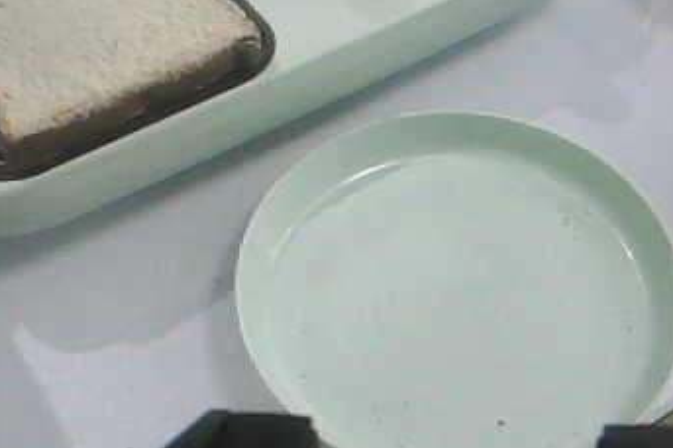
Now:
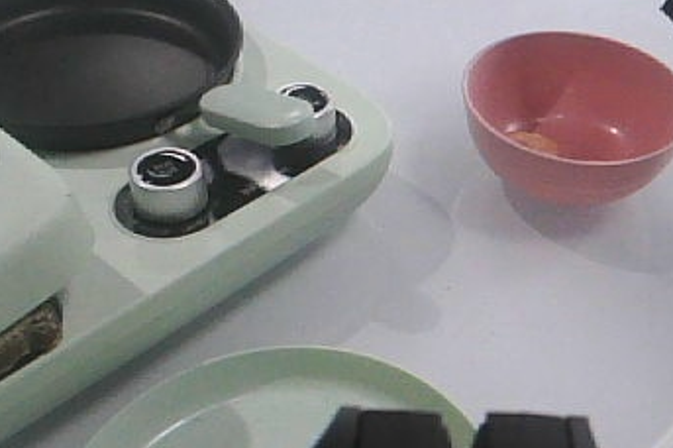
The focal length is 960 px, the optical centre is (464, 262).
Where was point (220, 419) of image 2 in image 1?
[409, 173]
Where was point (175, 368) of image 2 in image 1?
[368, 120]
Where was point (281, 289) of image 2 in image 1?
[474, 61]
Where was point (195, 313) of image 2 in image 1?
[394, 67]
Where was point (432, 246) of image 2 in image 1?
[631, 40]
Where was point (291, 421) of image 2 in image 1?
[475, 186]
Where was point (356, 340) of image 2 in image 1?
[544, 121]
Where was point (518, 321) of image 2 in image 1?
out of view
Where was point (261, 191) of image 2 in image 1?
out of view
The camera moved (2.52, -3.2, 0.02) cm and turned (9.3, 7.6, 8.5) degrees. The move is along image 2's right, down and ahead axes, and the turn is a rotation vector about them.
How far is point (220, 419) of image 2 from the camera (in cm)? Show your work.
In image 1: (409, 173)
Lens distortion: small
Corrected for the turn = (409, 173) rotated by (-9.3, -7.6, -8.5) degrees = (279, 348)
Parallax in y = 348 - 419 = -71 px
Pixels from centre = 348 - 262 = 86 px
Depth = (focal length · move down - pixels from centre · move ahead) / parallax = (960 · (-3.2) - 86 · 0.02) / (-71) = (-3072 - 1.72) / (-71) = -3073.72 / (-71) = 43.3 cm
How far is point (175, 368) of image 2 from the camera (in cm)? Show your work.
In image 1: (368, 120)
Lens distortion: small
Corrected for the turn = (368, 120) rotated by (-9.3, -7.6, -8.5) degrees = (230, 301)
Parallax in y = 301 - 368 = -67 px
Pixels from centre = 301 - 262 = 39 px
Depth = (focal length · move down - pixels from centre · move ahead) / parallax = (960 · (-3.2) - 39 · 0.02) / (-67) = (-3072 - 0.78) / (-67) = -3072.78 / (-67) = 45.9 cm
